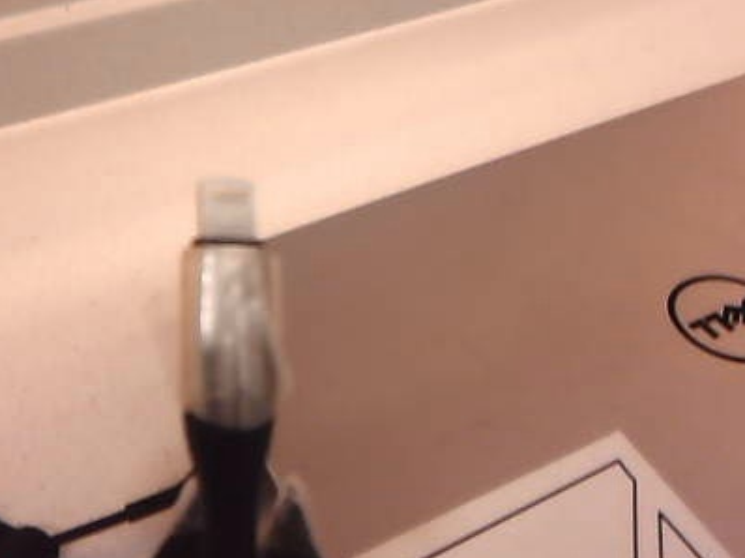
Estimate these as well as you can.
The Euclidean distance from the gripper fingertips to the laptop is 0.208 m.
